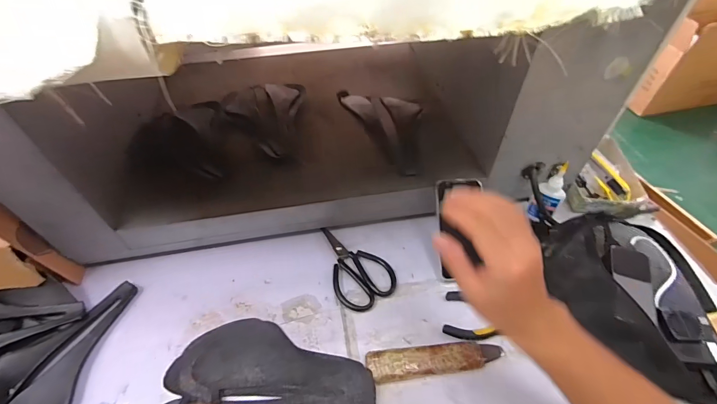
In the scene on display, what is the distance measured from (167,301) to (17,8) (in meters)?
0.42

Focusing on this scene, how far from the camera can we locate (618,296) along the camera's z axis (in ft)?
1.68

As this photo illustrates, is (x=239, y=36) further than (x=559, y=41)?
No

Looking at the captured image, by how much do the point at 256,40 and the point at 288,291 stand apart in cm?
39.9

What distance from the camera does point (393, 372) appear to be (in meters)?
0.49

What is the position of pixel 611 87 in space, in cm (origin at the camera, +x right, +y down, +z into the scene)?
(35.8, -16.2, 51.3)

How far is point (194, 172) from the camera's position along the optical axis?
586mm

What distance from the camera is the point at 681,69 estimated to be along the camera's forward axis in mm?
1890

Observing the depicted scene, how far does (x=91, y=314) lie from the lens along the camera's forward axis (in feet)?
1.78

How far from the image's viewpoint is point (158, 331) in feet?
1.76

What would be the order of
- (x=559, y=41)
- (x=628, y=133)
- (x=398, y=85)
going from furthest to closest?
1. (x=628, y=133)
2. (x=398, y=85)
3. (x=559, y=41)

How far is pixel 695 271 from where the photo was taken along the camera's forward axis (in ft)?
1.90

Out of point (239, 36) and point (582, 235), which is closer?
point (239, 36)

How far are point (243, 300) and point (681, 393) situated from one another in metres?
0.62

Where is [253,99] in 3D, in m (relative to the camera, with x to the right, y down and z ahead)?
(-0.216, -0.211, 0.737)

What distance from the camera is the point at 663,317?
0.50 meters

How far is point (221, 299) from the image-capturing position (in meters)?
0.58

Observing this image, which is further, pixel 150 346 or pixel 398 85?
pixel 398 85

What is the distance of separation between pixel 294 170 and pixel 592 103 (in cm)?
47.7

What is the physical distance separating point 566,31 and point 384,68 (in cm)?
46.3

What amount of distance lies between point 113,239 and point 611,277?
757mm

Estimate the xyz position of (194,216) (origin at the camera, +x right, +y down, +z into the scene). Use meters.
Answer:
(-0.264, 0.023, 0.574)

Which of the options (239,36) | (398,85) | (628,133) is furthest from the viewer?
(628,133)
